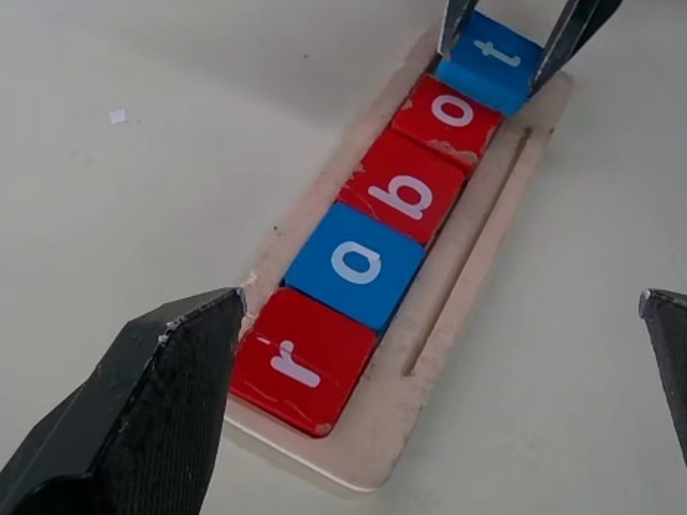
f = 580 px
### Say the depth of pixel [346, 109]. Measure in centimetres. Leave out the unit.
20.5

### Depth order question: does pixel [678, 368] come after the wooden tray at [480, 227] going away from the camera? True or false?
False.

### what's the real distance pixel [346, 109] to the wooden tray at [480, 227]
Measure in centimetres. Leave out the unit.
6.4

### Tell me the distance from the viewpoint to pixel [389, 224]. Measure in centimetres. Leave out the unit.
17.3

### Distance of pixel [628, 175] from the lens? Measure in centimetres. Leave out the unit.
20.1

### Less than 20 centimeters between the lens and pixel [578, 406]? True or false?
True.

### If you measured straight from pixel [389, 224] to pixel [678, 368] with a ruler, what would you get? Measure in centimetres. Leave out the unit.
9.9

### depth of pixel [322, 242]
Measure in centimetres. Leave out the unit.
16.9

